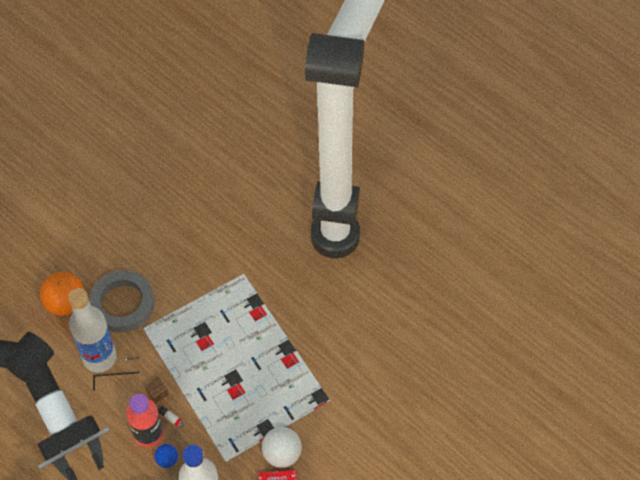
Please tell me the depth of pixel (622, 203) as seen from the camera.
2.34m.
Out of the bottle at (144, 421) and pixel (124, 138), which one is the farther away?
Pixel (124, 138).
Which is further into the scene, pixel (273, 359) or pixel (511, 18)?
Pixel (511, 18).
Depth to pixel (355, 447), please.
2.09m.
Let me know the depth of pixel (62, 196).
2.34m.
What is the depth value of pixel (251, 429)?
2.11m.
